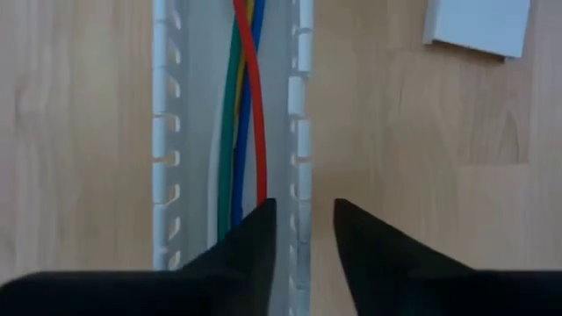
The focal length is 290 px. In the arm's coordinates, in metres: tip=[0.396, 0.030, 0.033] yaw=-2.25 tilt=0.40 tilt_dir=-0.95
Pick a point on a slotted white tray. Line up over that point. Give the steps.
Slotted white tray: at (191, 21)
Where the gripper would land: (300, 203)
Offset right in the image ≈ -0.049 m
Offset up in the image ≈ 0.083 m
Image right, in the arm's axes = (cos(yaw), sin(yaw)) = (cos(-2.25), sin(-2.25)) = (-0.628, -0.778)
Image up, in the arm's axes = (-sin(yaw), cos(yaw)) = (0.778, -0.628)
Move = offset right × image right + offset up × image up = -0.049 × (-0.628, -0.778) + 0.083 × (0.778, -0.628) = (0.095, -0.014) m
Target = tip + move = (0.396, 0.030) + (0.095, -0.014) = (0.491, 0.016) m
Distance to move = √(0.095² + (-0.014)²) = 0.096 m
Already lined up (within 0.02 m)? 0.096 ≥ 0.02, so no
